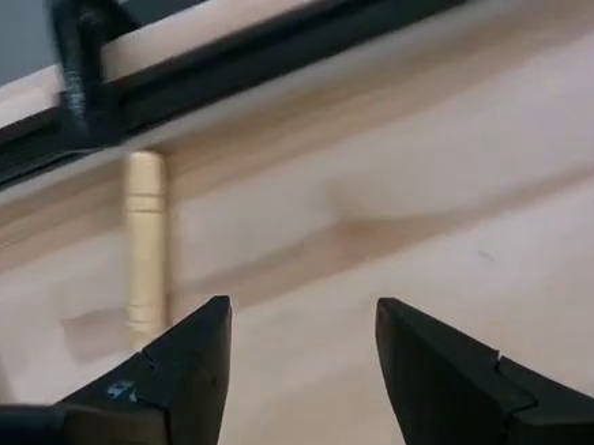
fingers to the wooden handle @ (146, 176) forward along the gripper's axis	10 cm
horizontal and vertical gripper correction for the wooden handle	left 6 cm, up 2 cm
